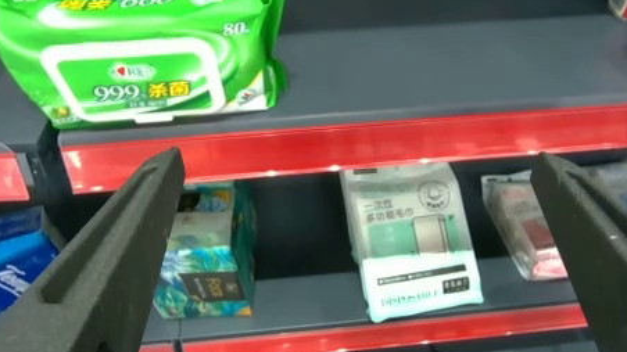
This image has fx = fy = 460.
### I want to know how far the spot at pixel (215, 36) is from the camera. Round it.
12 inches

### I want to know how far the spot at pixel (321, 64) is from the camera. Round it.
17 inches

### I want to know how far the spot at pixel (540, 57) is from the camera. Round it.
17 inches

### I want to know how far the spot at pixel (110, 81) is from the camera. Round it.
13 inches

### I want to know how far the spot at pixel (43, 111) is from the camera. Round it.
15 inches

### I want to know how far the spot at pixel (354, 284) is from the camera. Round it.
29 inches

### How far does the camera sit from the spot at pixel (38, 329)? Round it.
3 inches

